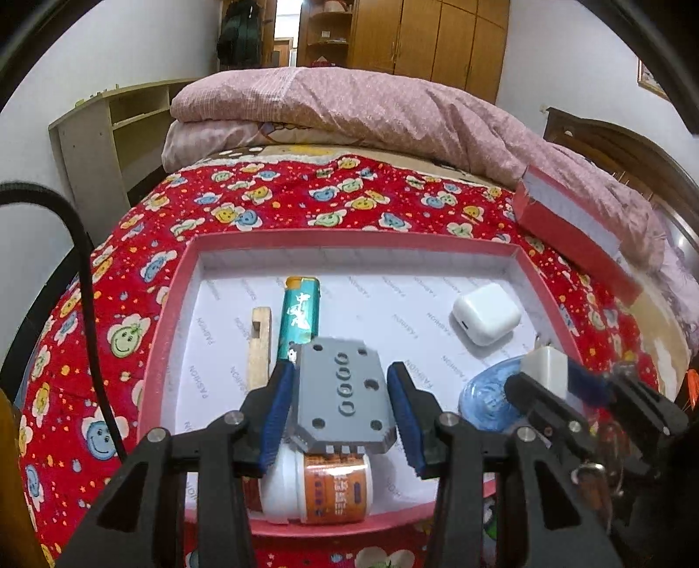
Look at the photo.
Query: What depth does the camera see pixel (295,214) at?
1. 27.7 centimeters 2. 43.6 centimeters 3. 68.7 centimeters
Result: 1. 27.7 centimeters
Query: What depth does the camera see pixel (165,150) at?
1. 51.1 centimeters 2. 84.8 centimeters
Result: 1. 51.1 centimeters
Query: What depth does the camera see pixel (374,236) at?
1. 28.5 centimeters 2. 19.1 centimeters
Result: 2. 19.1 centimeters
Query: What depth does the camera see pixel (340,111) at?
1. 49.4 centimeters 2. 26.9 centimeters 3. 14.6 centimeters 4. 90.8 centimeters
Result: 1. 49.4 centimeters
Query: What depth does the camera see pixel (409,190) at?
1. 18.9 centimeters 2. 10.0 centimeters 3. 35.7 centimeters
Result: 3. 35.7 centimeters
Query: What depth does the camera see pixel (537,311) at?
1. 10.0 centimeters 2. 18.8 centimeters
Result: 2. 18.8 centimeters
